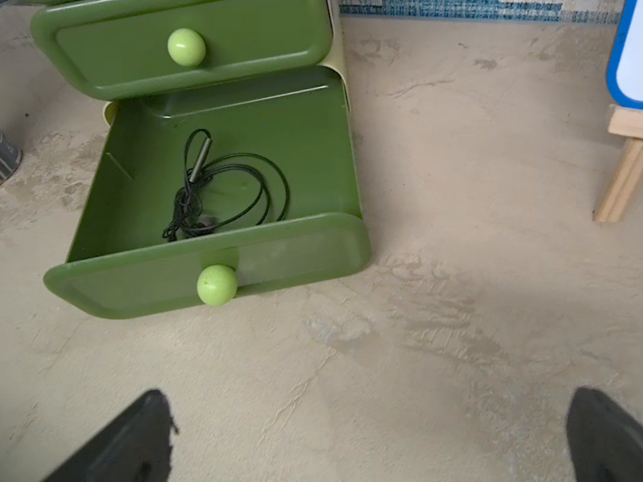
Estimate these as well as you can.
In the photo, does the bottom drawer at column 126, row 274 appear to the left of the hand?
Yes.
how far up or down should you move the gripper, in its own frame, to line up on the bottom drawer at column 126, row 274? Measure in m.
You'd move 0.076 m down.
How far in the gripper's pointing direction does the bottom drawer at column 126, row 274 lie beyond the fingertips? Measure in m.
The bottom drawer at column 126, row 274: 0.143 m.
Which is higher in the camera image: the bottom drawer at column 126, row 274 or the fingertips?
In the camera image, the bottom drawer at column 126, row 274 appears higher than the fingertips.
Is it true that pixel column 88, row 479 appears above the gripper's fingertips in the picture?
No.
